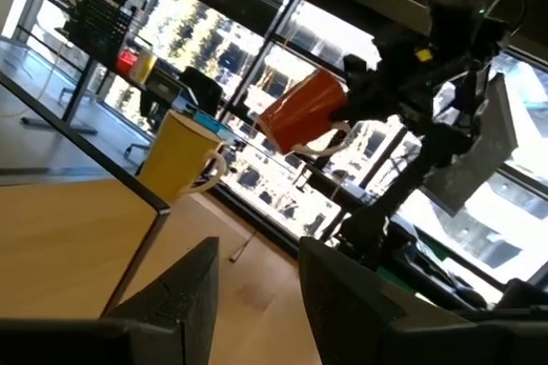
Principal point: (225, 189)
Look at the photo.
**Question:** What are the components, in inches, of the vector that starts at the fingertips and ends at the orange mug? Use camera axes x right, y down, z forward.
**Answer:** [3.6, -4.7, 15.9]

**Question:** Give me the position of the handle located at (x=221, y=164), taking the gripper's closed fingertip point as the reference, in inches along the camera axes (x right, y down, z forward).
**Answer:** [-0.7, -2.2, 15.4]

